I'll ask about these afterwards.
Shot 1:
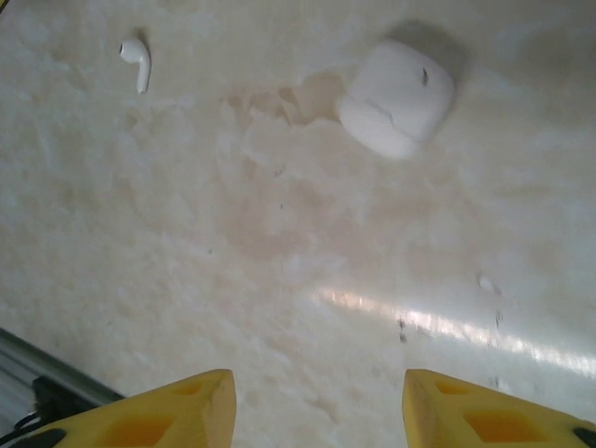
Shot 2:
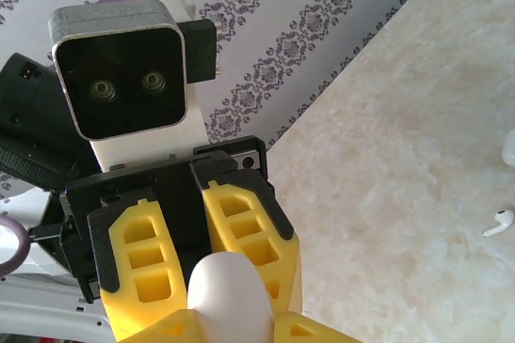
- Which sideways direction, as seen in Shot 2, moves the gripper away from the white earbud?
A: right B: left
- B
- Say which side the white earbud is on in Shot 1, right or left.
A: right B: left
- B
